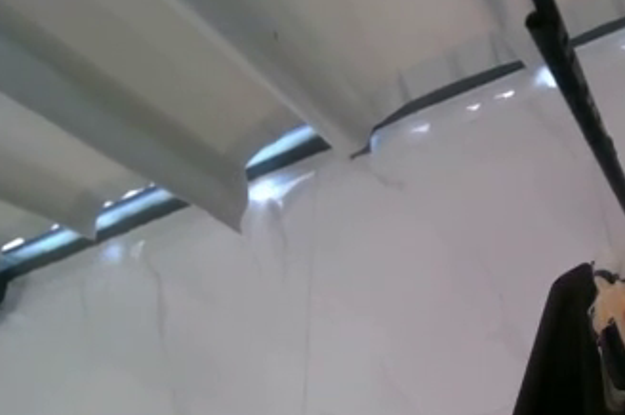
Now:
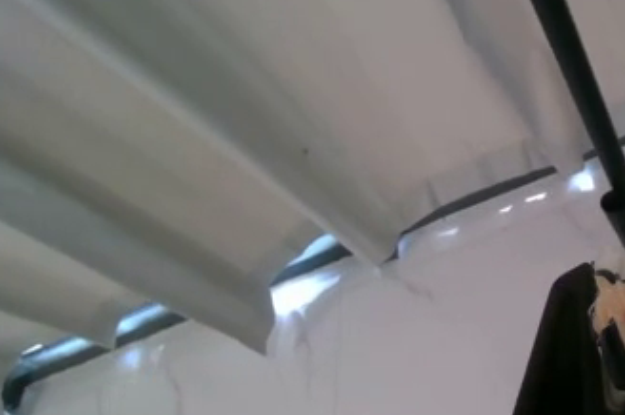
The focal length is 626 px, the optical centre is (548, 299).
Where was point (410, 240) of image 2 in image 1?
[383, 135]
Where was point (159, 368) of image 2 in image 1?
[140, 263]
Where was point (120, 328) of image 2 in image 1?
[99, 223]
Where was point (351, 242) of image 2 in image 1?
[327, 135]
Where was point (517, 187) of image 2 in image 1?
[485, 83]
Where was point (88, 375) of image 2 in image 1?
[70, 271]
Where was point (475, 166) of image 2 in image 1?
[445, 61]
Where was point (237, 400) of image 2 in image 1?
[216, 288]
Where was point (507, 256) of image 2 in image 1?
[475, 148]
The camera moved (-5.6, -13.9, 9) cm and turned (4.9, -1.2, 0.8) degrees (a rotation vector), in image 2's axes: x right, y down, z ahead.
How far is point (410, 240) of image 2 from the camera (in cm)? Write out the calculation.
Match in image 1: (383, 135)
Lens distortion: small
Without the rotation = (383, 135) rotated by (-4.9, 1.2, -0.8) degrees = (398, 194)
Shift in y = 194 − 240 = -46 px
Pixels from centre = 194 − 299 = -105 px
Depth = (focal length × move down − pixels from centre × move ahead) / shift = (626 × (-13.9) − (-105) × 9) / (-46) = (-8701.4 − (-945)) / (-46) = -7756.4 / (-46) = 168.6 cm
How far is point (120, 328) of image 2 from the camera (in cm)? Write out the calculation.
Match in image 1: (99, 223)
Lens distortion: too large to triangulate
Depth ≈ 187.3 cm
